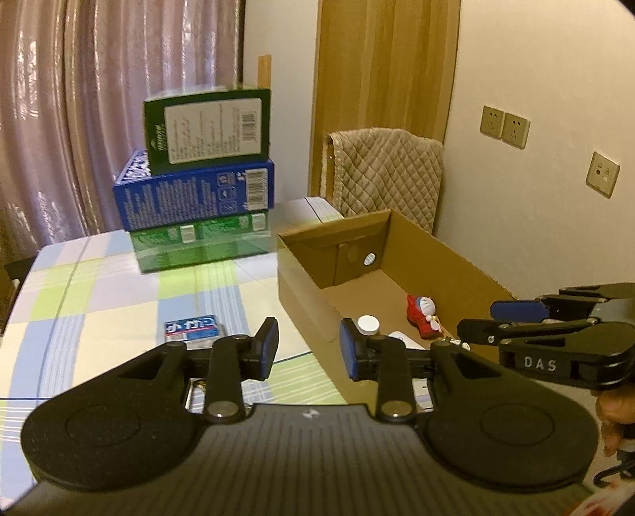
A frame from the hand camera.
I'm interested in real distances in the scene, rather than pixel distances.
spatial distance the spot at pixel x=527, y=312 to the spot at pixel x=330, y=34: 69.6 centimetres
dist the spot at pixel x=179, y=28 to the spot at pixel x=295, y=57: 76.4 centimetres
deeper of the spot at pixel x=472, y=224 and the spot at pixel x=527, y=312: the spot at pixel x=472, y=224
the spot at pixel x=295, y=57 range from camera: 69.3 centimetres
the spot at pixel x=432, y=275 distance from lens: 43.9 centimetres
